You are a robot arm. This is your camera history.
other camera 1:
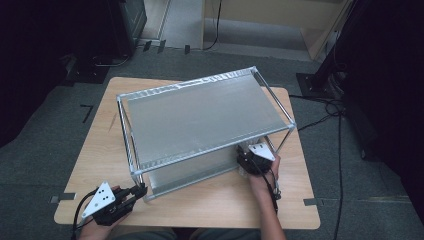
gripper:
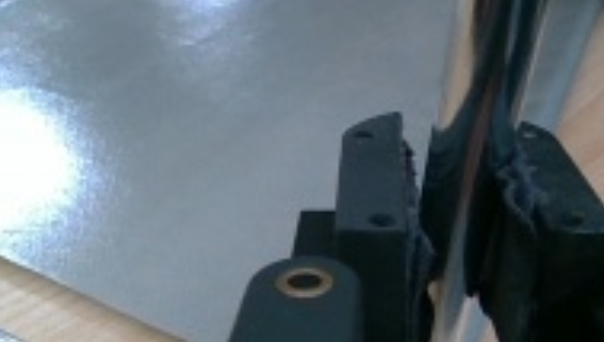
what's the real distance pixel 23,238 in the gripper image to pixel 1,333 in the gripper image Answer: ~0.036 m
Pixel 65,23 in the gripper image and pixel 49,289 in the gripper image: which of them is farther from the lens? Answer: pixel 65,23 in the gripper image
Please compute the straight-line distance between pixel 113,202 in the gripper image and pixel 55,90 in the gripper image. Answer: ~0.074 m
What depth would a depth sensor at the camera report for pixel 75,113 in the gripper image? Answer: ~0.267 m
